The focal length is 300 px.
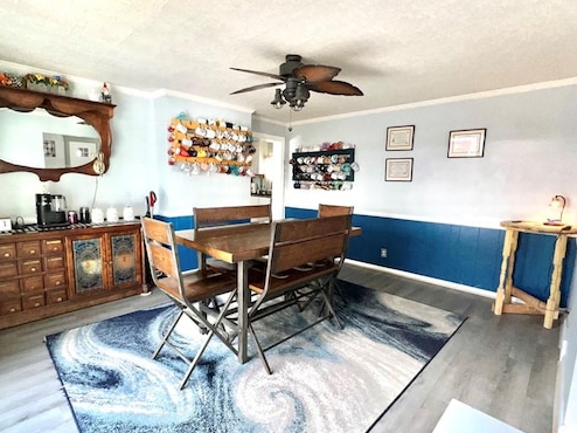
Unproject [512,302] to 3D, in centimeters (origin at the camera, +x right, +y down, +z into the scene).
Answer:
(226, 88, 315)

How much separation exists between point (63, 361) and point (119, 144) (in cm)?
227

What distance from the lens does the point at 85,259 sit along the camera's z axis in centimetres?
270

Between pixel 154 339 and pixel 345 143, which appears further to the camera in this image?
pixel 345 143

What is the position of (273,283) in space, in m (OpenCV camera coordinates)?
(-0.11, 0.46, 2.03)

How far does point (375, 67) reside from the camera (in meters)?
2.65

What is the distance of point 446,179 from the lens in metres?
3.66

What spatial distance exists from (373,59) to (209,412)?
271 cm

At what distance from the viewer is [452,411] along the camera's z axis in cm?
109

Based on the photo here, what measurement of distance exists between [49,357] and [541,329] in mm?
3886

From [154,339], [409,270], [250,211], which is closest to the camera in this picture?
[154,339]

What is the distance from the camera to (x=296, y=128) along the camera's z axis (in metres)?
5.14

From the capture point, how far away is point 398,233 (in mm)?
4061

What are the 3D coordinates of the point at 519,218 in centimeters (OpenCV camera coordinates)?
(237, 2, 321)

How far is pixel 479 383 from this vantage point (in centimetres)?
193

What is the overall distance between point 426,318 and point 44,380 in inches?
115

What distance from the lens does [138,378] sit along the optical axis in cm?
180

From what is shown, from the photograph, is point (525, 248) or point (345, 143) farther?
point (345, 143)

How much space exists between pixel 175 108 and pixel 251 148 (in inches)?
43.6

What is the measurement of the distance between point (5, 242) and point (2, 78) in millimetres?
1403

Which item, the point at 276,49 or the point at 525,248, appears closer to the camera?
the point at 276,49

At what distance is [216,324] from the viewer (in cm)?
190

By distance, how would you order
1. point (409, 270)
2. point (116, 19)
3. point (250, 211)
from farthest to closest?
point (409, 270) → point (250, 211) → point (116, 19)
